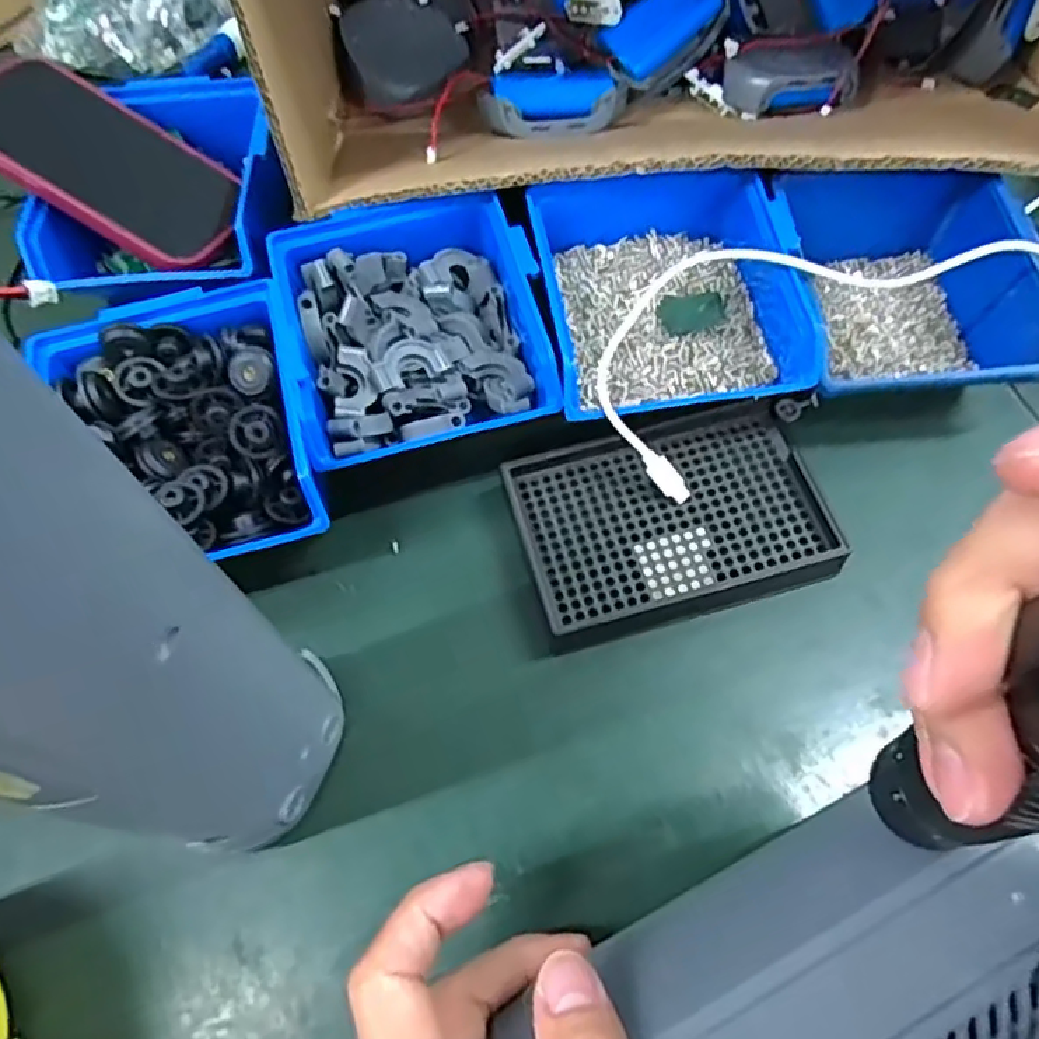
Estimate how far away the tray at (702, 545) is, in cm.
36.9
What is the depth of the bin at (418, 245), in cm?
38.7
